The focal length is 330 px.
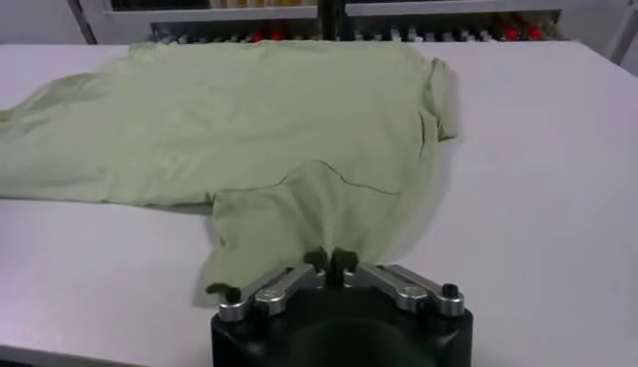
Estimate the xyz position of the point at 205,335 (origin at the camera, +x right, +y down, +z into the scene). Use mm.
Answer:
(-75, 94, 210)

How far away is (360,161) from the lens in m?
0.332

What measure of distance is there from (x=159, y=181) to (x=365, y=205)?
0.659ft

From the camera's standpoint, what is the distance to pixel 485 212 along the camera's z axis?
0.276 meters

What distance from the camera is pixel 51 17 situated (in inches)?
80.80

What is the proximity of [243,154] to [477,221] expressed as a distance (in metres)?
0.235

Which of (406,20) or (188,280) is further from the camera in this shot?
(406,20)

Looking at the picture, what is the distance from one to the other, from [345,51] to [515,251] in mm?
443

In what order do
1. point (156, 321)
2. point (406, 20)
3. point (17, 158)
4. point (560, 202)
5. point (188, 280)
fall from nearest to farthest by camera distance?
point (156, 321)
point (188, 280)
point (560, 202)
point (17, 158)
point (406, 20)

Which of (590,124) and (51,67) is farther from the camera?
(51,67)

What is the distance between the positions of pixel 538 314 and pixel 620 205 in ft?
0.489

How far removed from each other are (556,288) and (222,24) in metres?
1.664

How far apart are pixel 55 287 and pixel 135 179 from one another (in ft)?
0.398

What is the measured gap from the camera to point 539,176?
1.015 ft

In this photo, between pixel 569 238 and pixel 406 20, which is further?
pixel 406 20

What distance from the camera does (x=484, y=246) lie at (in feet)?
0.814

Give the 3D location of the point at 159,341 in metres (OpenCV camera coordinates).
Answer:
(-0.100, 0.094, 0.201)

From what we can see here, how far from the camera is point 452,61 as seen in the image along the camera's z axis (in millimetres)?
534

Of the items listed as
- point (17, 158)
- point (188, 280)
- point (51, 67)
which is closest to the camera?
point (188, 280)

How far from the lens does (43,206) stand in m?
0.301

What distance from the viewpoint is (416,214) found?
27.7 centimetres

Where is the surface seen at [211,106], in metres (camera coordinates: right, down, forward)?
(-0.149, -0.109, 0.442)

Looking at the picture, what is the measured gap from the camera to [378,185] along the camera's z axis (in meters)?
0.302
